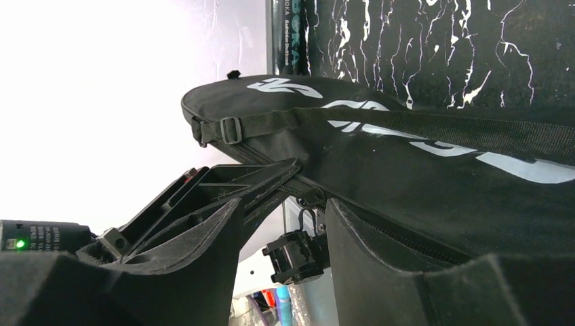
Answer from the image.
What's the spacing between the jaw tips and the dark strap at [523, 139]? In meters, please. 0.151 metres
